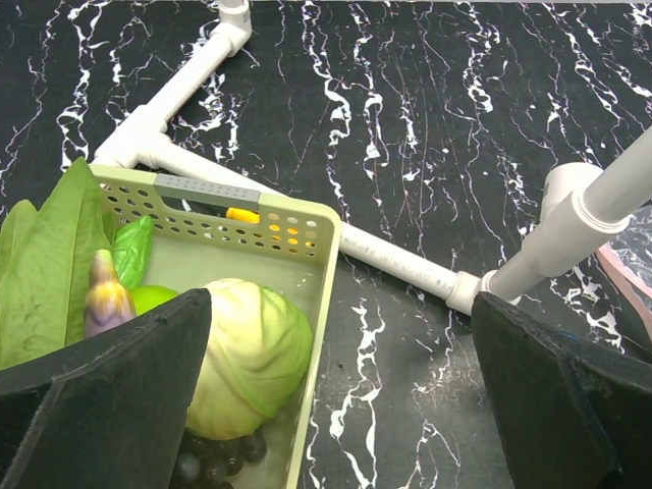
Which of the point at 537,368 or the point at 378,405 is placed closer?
the point at 537,368

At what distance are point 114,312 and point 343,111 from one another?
33.3cm

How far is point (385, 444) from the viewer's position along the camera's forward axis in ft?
1.093

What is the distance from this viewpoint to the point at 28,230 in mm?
276

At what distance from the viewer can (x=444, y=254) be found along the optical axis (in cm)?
41.2

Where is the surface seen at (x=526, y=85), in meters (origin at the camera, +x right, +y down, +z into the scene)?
(0.244, -0.194, 0.524)

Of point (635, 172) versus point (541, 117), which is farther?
point (541, 117)

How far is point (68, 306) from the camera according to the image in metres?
0.263

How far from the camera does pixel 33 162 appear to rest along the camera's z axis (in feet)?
1.433

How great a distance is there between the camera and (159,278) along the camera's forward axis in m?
0.381

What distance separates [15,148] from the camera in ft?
1.457

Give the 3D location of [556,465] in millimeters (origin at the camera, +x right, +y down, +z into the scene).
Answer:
(48, 46, 88)

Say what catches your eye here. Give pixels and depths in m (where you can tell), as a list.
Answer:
- green round fruit (152, 297)
- cabbage (249, 357): 0.235 m

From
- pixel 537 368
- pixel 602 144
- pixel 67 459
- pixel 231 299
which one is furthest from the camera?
pixel 602 144

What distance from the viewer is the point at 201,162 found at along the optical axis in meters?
0.413

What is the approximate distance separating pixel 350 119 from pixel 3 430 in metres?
0.458

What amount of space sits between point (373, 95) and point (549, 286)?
28.0cm

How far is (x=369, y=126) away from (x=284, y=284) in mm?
206
